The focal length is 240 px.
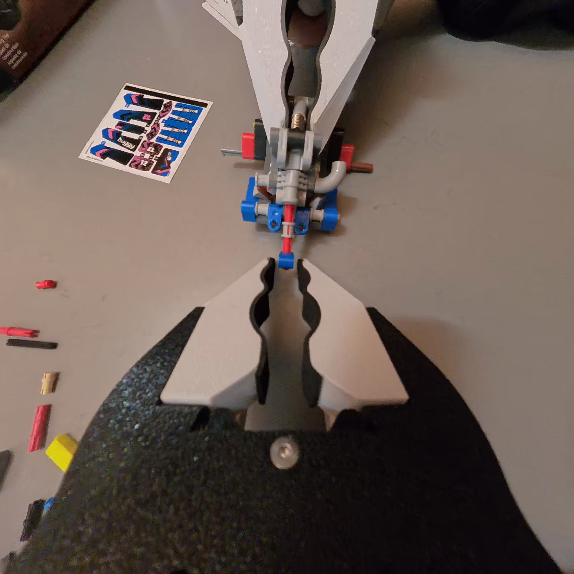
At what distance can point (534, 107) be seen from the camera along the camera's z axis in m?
0.168

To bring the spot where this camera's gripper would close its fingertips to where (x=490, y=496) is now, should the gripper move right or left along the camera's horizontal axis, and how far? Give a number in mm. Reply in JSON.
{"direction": "right", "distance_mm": 40}

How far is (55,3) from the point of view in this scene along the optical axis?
0.217 m

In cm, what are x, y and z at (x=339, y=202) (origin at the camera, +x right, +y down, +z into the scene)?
(3.6, -5.7, 16.4)

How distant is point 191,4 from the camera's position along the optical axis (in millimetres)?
228

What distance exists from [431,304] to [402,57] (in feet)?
0.646

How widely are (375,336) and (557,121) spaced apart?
215mm

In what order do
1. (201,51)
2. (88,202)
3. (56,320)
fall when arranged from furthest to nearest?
(201,51) → (88,202) → (56,320)

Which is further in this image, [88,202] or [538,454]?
[88,202]

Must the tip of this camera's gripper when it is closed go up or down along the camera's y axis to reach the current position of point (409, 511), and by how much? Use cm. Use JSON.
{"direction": "down", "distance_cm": 5.4}

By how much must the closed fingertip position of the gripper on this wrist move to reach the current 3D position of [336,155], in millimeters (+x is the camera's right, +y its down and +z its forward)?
(32, -70, 2)

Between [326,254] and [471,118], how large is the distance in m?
0.144

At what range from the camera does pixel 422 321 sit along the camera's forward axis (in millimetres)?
140

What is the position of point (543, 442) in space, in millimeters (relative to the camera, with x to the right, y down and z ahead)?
(128, 77, 120)

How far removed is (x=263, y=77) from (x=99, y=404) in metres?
0.202

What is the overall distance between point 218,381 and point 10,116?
0.318 m

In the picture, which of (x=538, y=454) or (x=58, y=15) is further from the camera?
(x=58, y=15)

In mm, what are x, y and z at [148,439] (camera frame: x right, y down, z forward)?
(-32, 35, 56)

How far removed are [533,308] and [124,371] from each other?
242mm

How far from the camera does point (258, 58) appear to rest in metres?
0.117

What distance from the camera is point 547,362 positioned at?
128mm

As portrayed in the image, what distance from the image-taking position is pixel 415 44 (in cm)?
19.1

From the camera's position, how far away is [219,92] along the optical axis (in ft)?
0.648

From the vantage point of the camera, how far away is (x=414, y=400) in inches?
2.52

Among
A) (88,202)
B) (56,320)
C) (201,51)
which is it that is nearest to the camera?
(56,320)

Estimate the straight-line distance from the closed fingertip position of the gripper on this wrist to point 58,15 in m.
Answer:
0.323

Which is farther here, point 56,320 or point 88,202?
point 88,202
